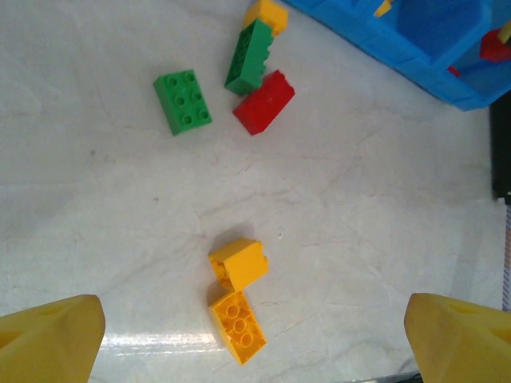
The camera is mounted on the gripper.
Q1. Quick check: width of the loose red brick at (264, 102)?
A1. To fit around the loose red brick at (264, 102), the fingers should spread 32 mm.

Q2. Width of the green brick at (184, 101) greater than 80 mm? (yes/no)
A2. No

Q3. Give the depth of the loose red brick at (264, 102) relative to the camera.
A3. From the viewpoint of this photo, the loose red brick at (264, 102) is 302 mm away.

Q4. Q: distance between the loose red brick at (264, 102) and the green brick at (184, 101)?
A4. As the crow flies, the loose red brick at (264, 102) to the green brick at (184, 101) is 82 mm.

